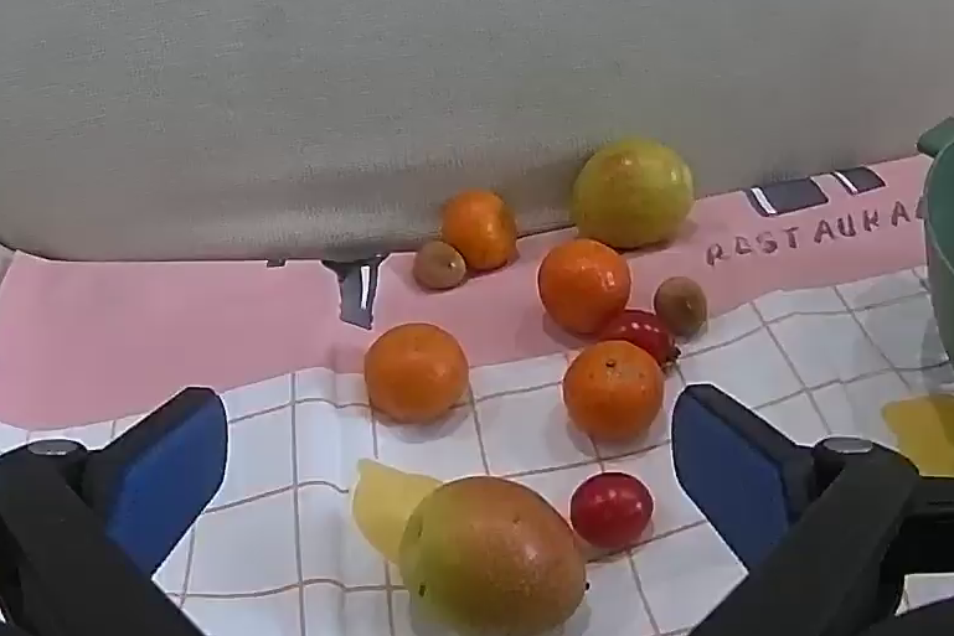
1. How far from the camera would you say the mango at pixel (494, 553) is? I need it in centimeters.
approx. 30.4 centimeters
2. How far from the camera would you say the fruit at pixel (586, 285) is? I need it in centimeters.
approx. 43.7 centimeters
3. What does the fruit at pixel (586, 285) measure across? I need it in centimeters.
approx. 4.5 centimeters
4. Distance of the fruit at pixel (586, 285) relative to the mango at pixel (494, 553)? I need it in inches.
approx. 6.4 inches
